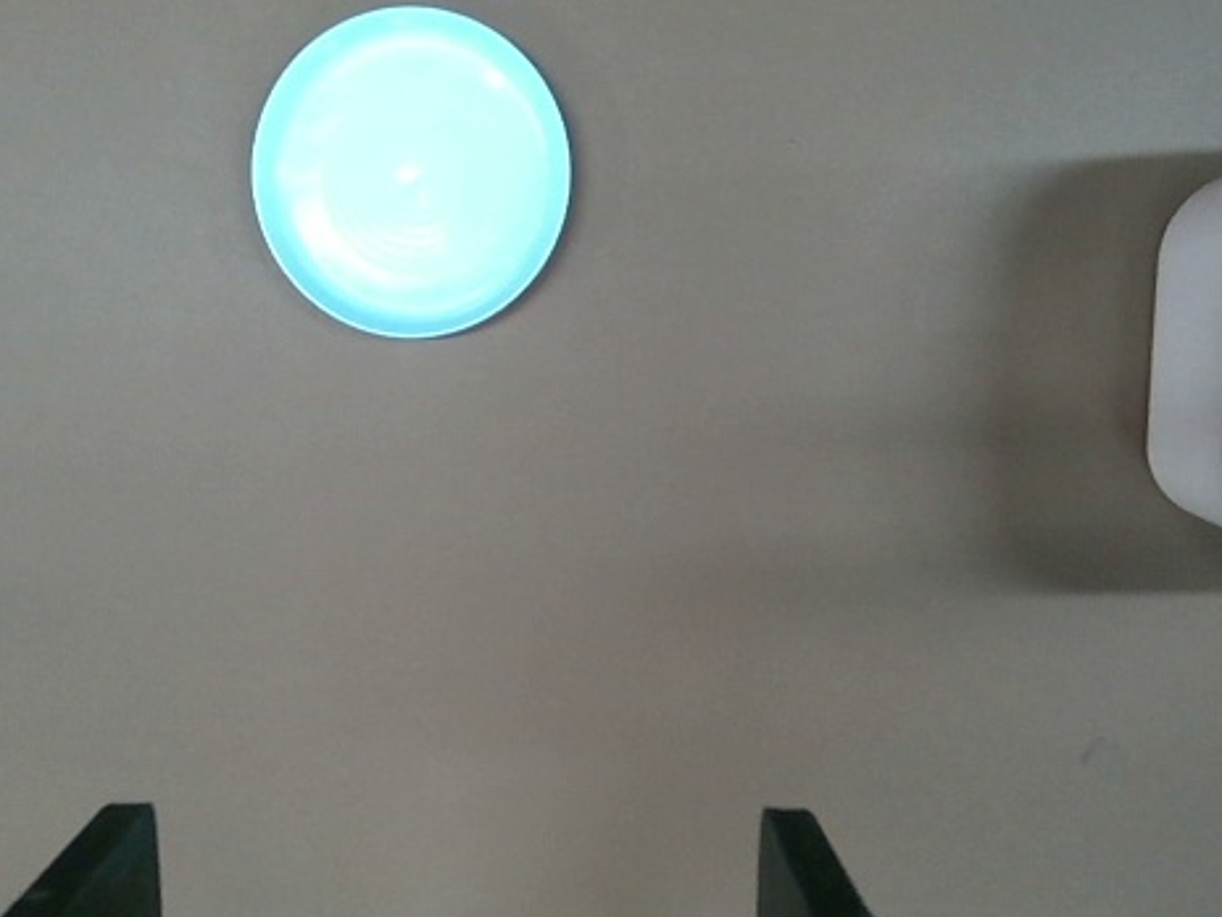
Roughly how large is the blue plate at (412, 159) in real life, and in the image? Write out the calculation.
Real span ≈ 18.4 cm
Edge pixels: (412, 9), (412, 335)
Span in the image = 335 − 9 = 326 px
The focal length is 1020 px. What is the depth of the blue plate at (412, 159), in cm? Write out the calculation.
Depth = focal length × real span ÷ span in the image = 1020 × 18.4 ÷ 326 = 57.6 cm
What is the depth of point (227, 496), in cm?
64.4
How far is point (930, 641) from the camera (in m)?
0.633
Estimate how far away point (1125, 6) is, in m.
0.567
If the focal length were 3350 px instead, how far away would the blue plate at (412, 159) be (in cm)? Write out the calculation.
Depth = focal length × real span ÷ span in the image = 3350 × 18.4 ÷ 326 = 189.1 cm
